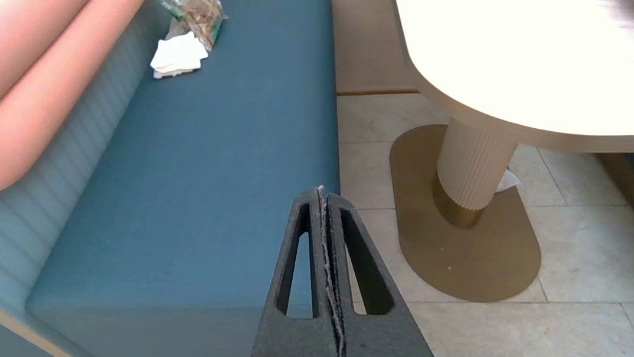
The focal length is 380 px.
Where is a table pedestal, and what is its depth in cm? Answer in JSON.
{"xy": [469, 244], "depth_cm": 106.4}
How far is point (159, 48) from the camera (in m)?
1.001
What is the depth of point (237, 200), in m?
0.665
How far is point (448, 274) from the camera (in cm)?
101.1
